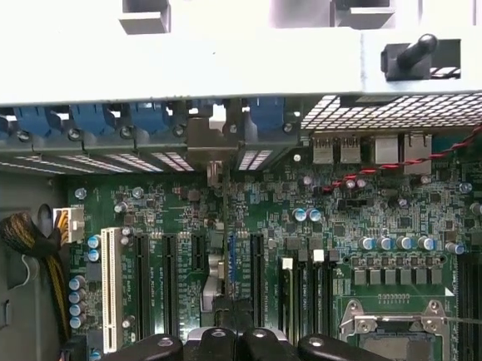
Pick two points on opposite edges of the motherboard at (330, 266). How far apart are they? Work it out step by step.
True size ≈ 28.2 cm
Edges: (71, 258), (473, 271)
Apparent size = √((473 − 71)² + (271 − 258)²) = 402 px
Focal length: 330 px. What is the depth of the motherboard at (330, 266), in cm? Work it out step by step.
Depth = focal length × true size / apparent size = 330 × 28.2 / 402 = 23.1 cm
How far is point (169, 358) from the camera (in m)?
0.095
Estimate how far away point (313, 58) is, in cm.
8.2
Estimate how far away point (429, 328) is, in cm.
22.1
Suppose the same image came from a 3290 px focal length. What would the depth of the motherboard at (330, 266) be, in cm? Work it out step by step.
Depth = focal length × true size / apparent size = 3290 × 28.2 / 402 = 230.8 cm
